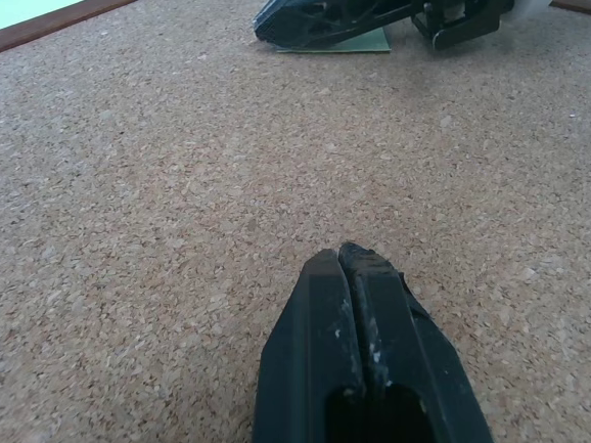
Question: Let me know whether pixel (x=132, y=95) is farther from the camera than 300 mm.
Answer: nope

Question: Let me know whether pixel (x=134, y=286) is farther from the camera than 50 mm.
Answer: yep

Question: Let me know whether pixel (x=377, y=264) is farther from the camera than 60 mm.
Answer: yep

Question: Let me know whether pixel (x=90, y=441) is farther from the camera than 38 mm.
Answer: yep

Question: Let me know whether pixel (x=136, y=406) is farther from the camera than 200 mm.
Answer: nope

